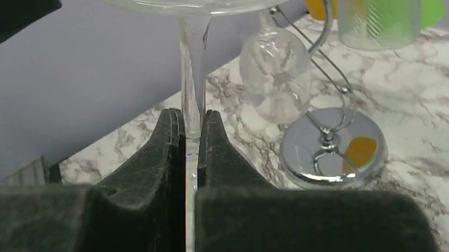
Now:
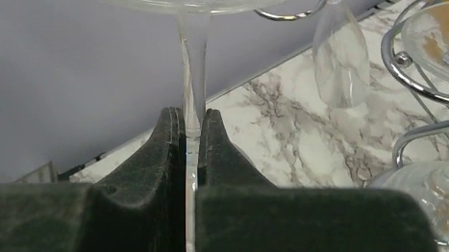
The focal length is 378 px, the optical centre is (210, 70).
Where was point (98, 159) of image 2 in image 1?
[83, 148]
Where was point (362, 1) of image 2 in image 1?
[297, 9]
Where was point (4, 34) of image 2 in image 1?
[4, 42]
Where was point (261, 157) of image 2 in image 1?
hidden
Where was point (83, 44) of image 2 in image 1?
[66, 50]
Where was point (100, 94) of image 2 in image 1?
[82, 92]
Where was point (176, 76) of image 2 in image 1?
[145, 76]
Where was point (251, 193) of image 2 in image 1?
on the gripper
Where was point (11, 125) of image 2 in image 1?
[9, 120]
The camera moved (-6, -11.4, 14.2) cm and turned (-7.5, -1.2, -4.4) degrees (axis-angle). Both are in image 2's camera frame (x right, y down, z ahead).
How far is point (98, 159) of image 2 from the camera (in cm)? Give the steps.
Same point in image 1: (83, 148)
Lens distortion: small
Without the rotation = (83, 148) rotated by (7.5, 1.2, 4.4) degrees = (90, 88)
Disparity in y = 88 − 159 = -71 px
Pixels from centre = 88 − 70 = 18 px
Depth = (focal length × move down − pixels from centre × move ahead) / disparity = (378 × (-11.4) − 18 × 14.2) / (-71) = (-4309.2 − 255.6) / (-71) = -4564.8 / (-71) = 64.3 cm
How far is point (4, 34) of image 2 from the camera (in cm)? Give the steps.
Same point in image 1: (4, 42)
Lens distortion: small
Without the rotation = (4, 42) rotated by (7.5, 1.2, 4.4) degrees = (15, -24)
Disparity in y = -24 − 34 = -58 px
Pixels from centre = -24 − 70 = -94 px
Depth = (focal length × move down − pixels from centre × move ahead) / disparity = (378 × (-11.4) − (-94) × 14.2) / (-58) = (-4309.2 − (-1334.8)) / (-58) = -2974.4 / (-58) = 51.3 cm
